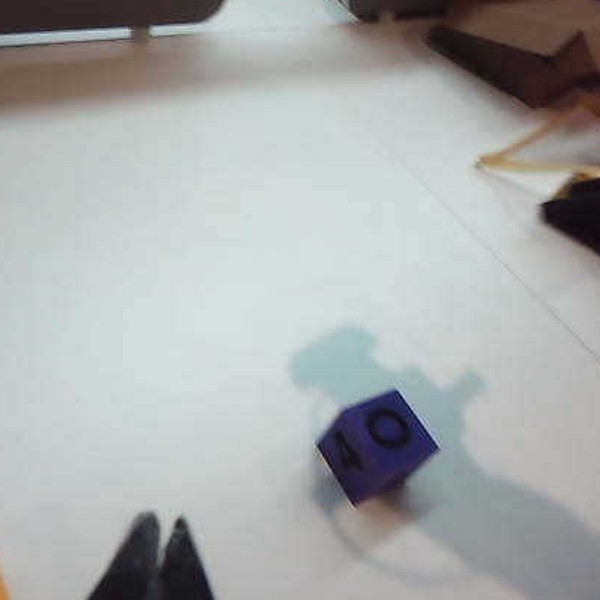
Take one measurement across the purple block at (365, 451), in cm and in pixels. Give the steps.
Actual size ≈ 7.1 cm
Opposite edges: (332, 475), (415, 416)
Size in pixels = √((415 - 332)² + (475 - 416)²) = 102 px
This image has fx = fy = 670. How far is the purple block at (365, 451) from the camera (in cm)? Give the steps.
Distance = focal length × actual size / size in pixels = 670 × 7.1 / 102 = 46.6 cm
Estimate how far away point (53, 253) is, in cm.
54.4
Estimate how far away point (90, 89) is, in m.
0.70
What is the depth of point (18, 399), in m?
0.45
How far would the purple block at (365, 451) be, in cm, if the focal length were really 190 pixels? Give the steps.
Distance = focal length × actual size / size in pixels = 190 × 7.1 / 102 = 13.2 cm
